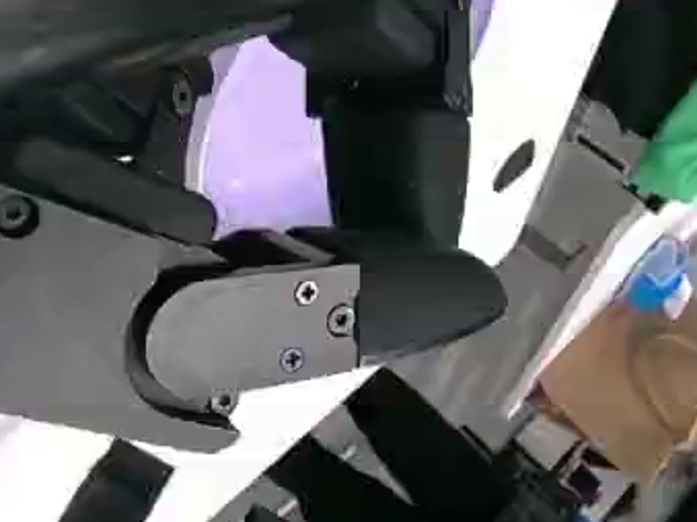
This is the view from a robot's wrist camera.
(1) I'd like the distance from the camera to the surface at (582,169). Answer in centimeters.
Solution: Somewhere near 103.0 cm.
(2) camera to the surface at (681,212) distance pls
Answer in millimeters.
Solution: Its depth is about 1204 mm.
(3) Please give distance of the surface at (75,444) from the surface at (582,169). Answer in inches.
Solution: 30.2 in or so.
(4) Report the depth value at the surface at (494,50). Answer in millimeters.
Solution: The camera is 523 mm from the surface at (494,50).
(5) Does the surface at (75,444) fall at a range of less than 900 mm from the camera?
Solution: yes
